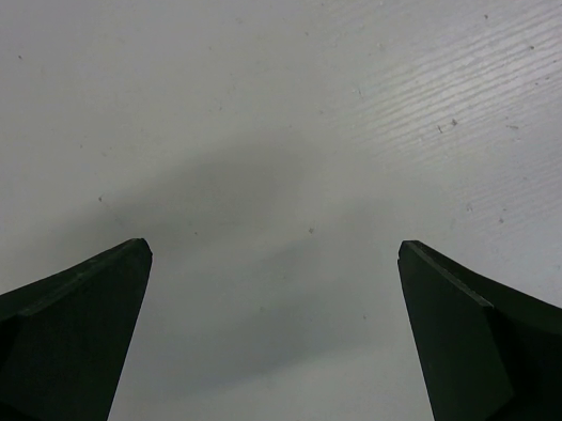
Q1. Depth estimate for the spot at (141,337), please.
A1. 25.4 cm

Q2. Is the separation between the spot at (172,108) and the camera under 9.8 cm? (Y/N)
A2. N

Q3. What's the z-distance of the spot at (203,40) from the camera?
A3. 22.3 cm

